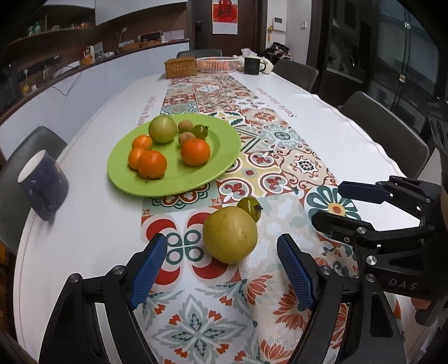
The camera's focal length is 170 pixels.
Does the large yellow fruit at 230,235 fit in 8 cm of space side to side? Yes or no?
Yes

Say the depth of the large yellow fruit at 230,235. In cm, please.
13.4 cm

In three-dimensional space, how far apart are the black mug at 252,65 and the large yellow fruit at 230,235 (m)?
0.907 m

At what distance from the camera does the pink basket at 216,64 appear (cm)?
73.5 cm

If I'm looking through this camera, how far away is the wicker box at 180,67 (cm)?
67.9 cm

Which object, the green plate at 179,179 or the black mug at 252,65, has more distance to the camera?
The black mug

